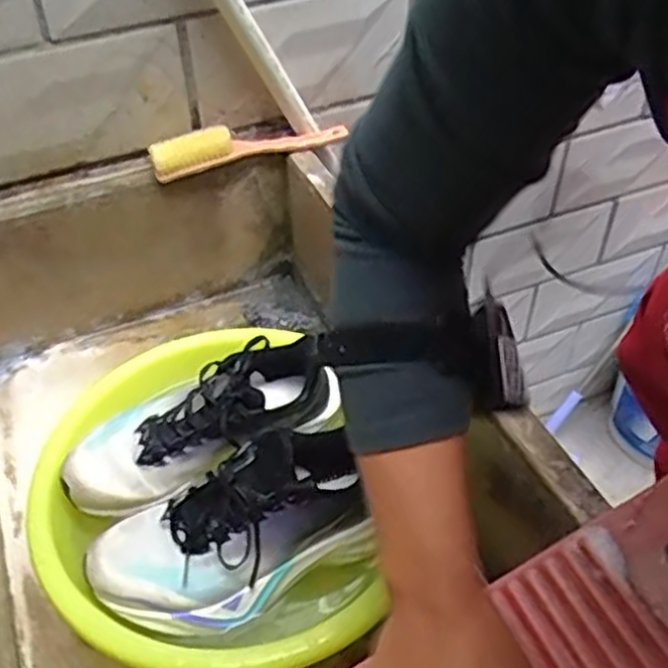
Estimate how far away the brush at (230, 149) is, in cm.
84.0
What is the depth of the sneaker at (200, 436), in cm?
67.3
